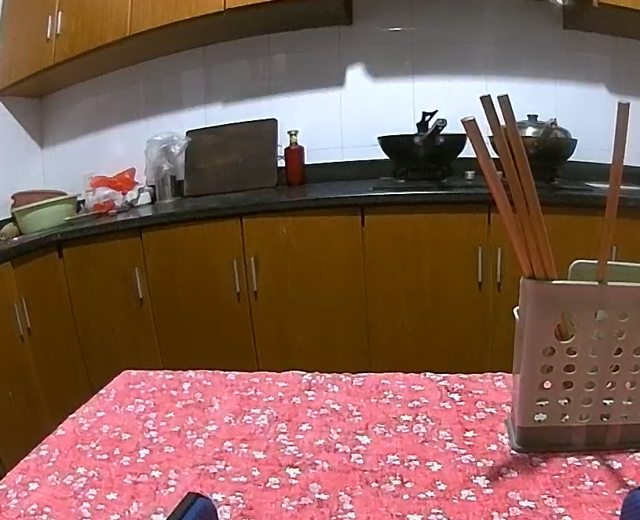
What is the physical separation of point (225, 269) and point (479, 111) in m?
1.169

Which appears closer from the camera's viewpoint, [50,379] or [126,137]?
[50,379]

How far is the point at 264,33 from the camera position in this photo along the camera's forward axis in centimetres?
193.2

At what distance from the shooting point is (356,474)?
0.334m

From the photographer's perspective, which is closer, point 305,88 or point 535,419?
point 535,419

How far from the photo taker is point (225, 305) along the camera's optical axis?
157.3 cm

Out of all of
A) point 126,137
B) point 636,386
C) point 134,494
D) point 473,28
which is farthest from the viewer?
point 126,137

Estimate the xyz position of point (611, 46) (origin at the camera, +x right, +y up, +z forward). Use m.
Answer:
(1.172, 0.999, 1.686)

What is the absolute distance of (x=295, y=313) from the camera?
1539mm

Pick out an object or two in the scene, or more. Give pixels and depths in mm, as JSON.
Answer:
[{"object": "beige perforated utensil holder", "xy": [595, 367], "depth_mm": 309}, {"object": "red floral cloth", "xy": [391, 473], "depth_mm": 331}, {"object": "dark counter", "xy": [281, 206], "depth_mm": 1482}]

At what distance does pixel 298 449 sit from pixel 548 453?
204 mm

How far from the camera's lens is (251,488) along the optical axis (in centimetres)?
32.8

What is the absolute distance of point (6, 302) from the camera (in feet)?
4.443

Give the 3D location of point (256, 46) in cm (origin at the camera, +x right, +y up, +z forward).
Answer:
(-31.0, 93.3, 196.8)

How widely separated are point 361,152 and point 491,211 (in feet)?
2.430

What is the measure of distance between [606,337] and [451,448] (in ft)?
0.493

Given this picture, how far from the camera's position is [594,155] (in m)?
1.783

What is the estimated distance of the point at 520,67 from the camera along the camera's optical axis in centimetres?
178.8
